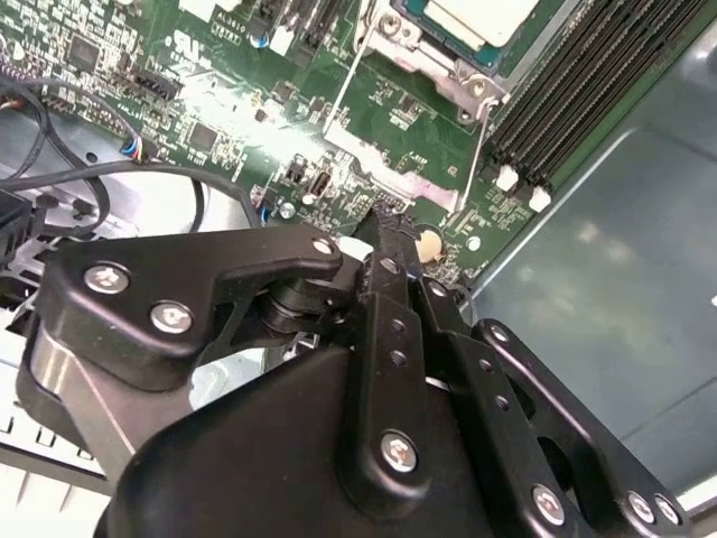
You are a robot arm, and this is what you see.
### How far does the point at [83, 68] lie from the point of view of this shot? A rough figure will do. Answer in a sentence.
The camera sees the point at [83, 68] at a depth of 8 in.

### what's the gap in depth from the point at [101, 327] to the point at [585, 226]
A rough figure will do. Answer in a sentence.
The camera's distance to the point at [585, 226] is greater than its distance to the point at [101, 327] by 5 in.

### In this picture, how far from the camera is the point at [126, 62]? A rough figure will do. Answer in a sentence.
The distance from the camera to the point at [126, 62] comes out to 8 in.

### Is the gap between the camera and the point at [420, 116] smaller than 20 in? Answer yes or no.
yes

